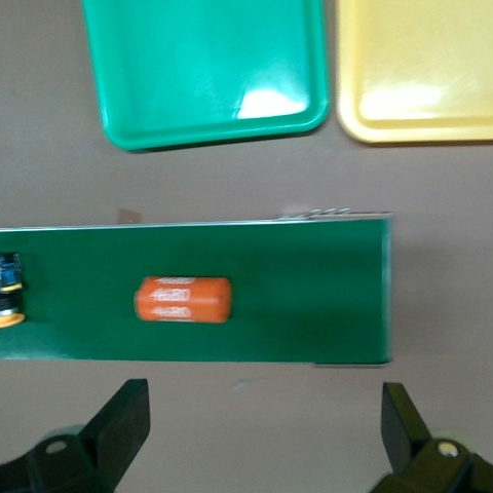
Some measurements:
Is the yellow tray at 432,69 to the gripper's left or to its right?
It's right for the yellow tray at 432,69.
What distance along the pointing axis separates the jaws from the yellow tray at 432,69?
About 279mm, forward only.
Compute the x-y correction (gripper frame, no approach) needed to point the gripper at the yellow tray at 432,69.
Move the gripper 159mm right and 218mm up.
